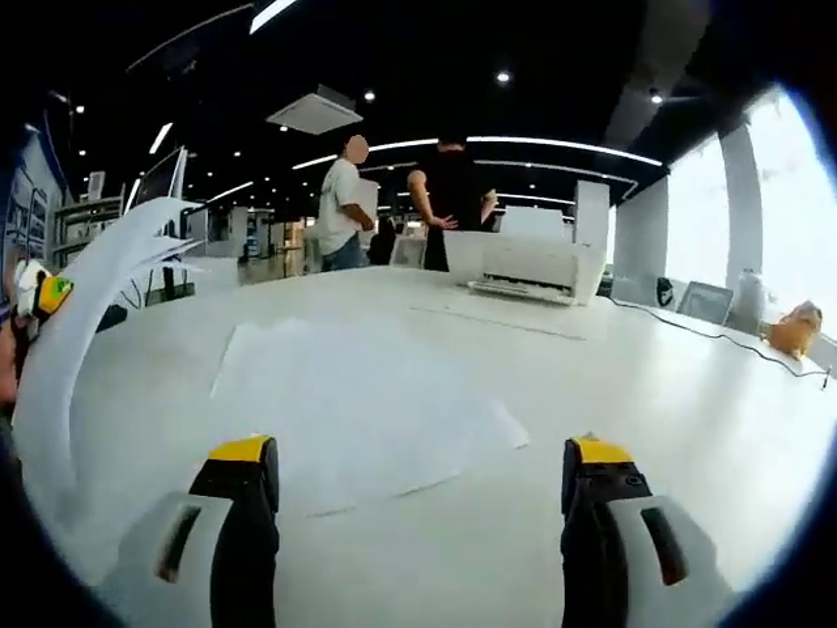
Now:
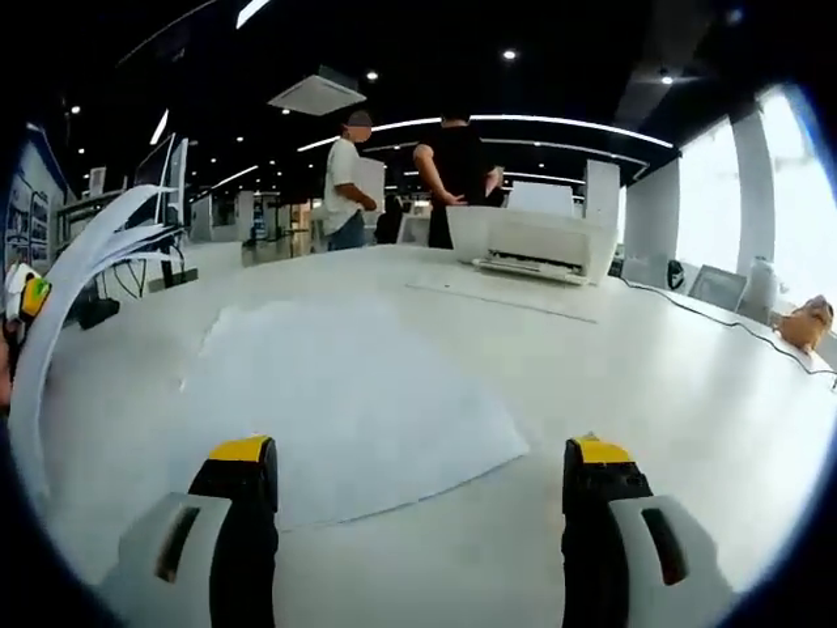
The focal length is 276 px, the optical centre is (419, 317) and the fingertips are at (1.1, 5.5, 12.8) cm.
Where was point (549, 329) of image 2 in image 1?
[542, 346]
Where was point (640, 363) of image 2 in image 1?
[626, 373]
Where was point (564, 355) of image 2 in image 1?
[557, 367]
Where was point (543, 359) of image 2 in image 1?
[539, 371]
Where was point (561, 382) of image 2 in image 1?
[556, 390]
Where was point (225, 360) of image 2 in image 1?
[242, 371]
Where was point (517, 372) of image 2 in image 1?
[512, 384]
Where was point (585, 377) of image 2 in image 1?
[576, 385]
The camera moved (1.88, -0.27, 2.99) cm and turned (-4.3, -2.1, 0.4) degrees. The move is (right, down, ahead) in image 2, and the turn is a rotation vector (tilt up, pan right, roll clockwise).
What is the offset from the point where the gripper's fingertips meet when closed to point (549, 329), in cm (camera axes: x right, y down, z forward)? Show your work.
Match in image 1: (542, 346)
Lens distortion: small
Corrected for the turn = (542, 346) rotated by (4.3, 2.1, -0.4) degrees = (554, 325)
Parallax in x = 554 - 549 = 5 px, too small to triangulate
Depth by eye ≈ 28.0 cm
Right of the camera ≈ 14.4 cm
Down from the camera ≈ 1.2 cm
Offset = (right, down, depth) - fingertips = (14.4, 1.2, 28.0) - (1.1, 5.5, 12.8) = (13.3, -4.3, 15.2) cm
Between the fingers? no
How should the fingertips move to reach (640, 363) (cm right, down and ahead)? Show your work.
Match in image 1: (626, 373)
Lens distortion: too large to triangulate
Depth by eye ≈ 20.1 cm
Right of the camera ≈ 21.4 cm
Down from the camera ≈ 4.4 cm
Offset = (right, down, depth) - fingertips = (21.4, 4.4, 20.1) - (1.1, 5.5, 12.8) = (20.3, -1.1, 7.3) cm
Between the fingers? no
